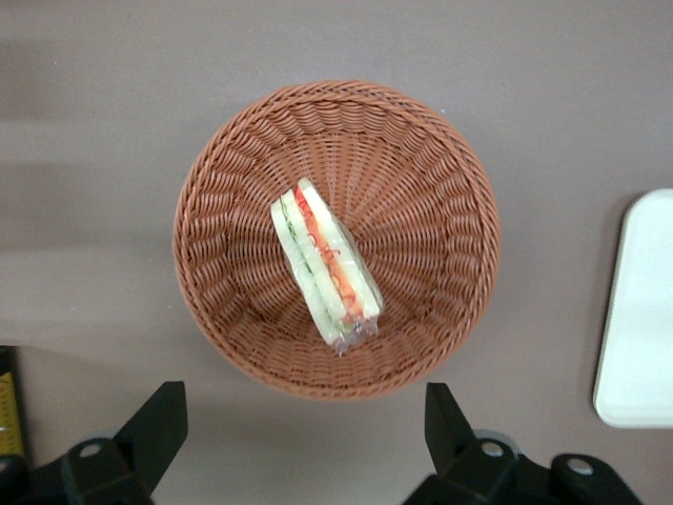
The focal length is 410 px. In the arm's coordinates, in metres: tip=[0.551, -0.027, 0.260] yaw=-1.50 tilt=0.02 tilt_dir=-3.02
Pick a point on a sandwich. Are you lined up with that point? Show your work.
Sandwich: at (327, 263)
Where the gripper would land: (321, 289)
Gap right in the picture ≈ 0.004 m
Gap up in the picture ≈ 0.017 m
Picture right, in the arm's axes = (cos(yaw), sin(yaw)) = (cos(-1.50), sin(-1.50)) = (0.071, -0.997)
Picture up, in the arm's axes = (-sin(yaw), cos(yaw)) = (0.997, 0.071)
Move = gap right * picture right + gap up * picture up = 0.004 * (0.071, -0.997) + 0.017 * (0.997, 0.071) = (0.017, -0.003) m
Target = tip + move = (0.551, -0.027) + (0.017, -0.003) = (0.568, -0.030) m
Distance to move = sqrt(0.017^2 + (-0.003)^2) = 0.017 m
Lined up (within 0.02 m)? 0.017 < 0.02, so yes
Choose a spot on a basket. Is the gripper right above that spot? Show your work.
Basket: at (221, 210)
Where the gripper would land: (321, 289)
Gap right in the picture ≈ -0.097 m
Gap up in the picture ≈ 0.054 m
Picture right, in the arm's axes = (cos(yaw), sin(yaw)) = (cos(-1.50), sin(-1.50)) = (0.071, -0.997)
Picture up, in the arm's axes = (-sin(yaw), cos(yaw)) = (0.997, 0.071)
Move = gap right * picture right + gap up * picture up = -0.097 * (0.071, -0.997) + 0.054 * (0.997, 0.071) = (0.047, 0.101) m
Target = tip + move = (0.551, -0.027) + (0.047, 0.101) = (0.598, 0.074) m
Distance to move = sqrt(0.047^2 + 0.101^2) = 0.111 m
Lined up (within 0.02 m)? 0.111 >= 0.02, so no
